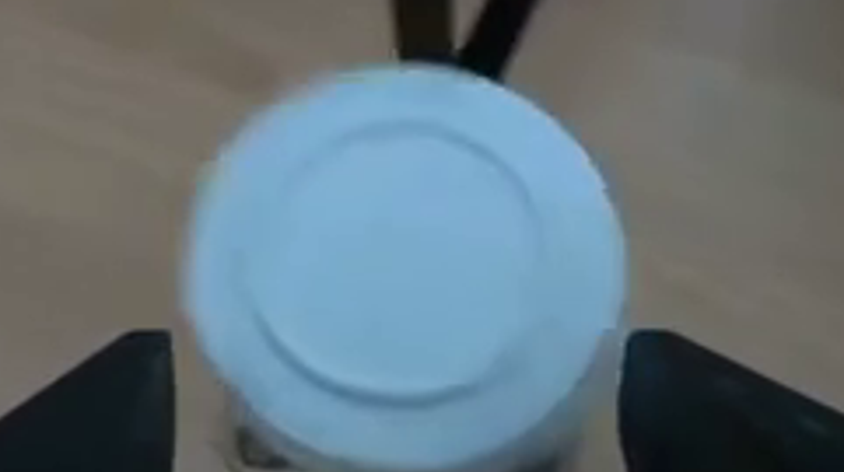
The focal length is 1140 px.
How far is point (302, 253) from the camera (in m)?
0.110
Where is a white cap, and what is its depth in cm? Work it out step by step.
Position in the image: (407, 267)
Opposite edges: (186, 250), (626, 294)
Apparent size = √((626 - 186)² + (294 - 250)²) = 442 px
Physical size ≈ 4.2 cm
Distance = focal length · physical size / apparent size = 1140 · 4.2 / 442 = 10.8 cm
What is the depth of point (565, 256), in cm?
10.8
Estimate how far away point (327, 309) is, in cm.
10.7
